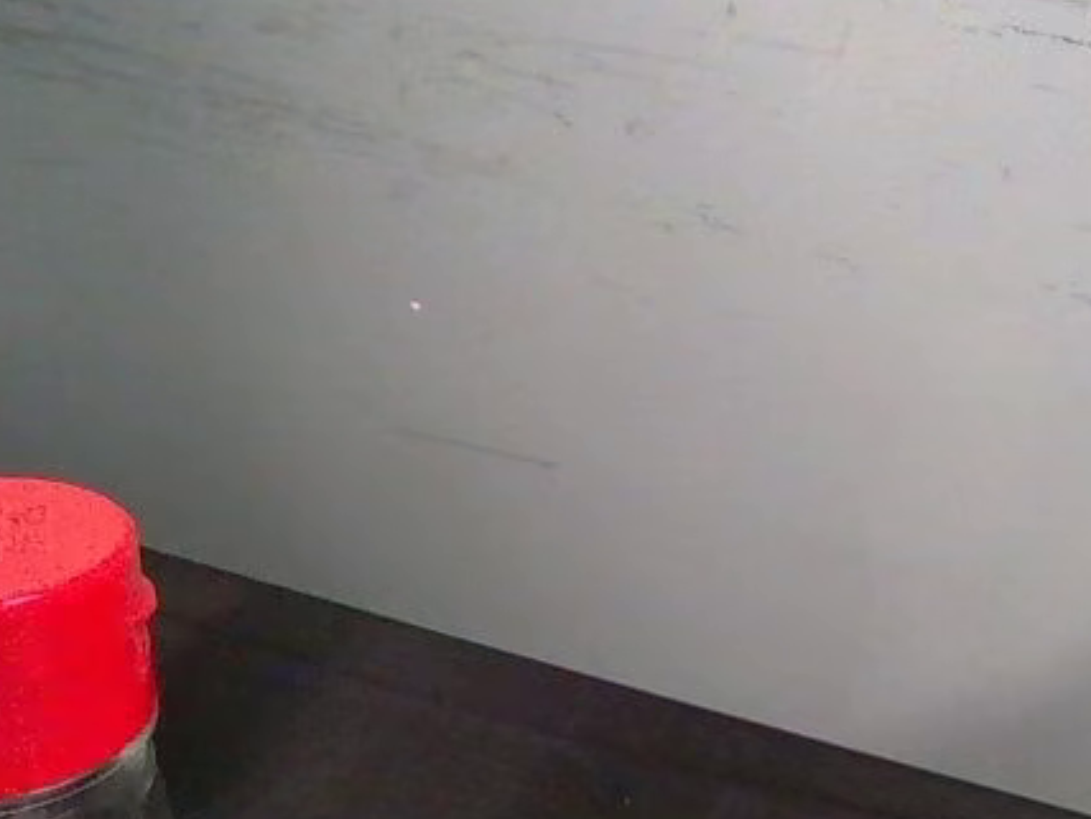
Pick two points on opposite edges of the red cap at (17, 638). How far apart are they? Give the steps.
Real size ≈ 3.3 cm
Edges: (17, 478), (17, 794)
Size in pixels = 794 - 478 = 316 px
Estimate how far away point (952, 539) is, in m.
0.65
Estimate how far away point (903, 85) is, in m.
0.55
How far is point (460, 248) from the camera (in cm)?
64.1
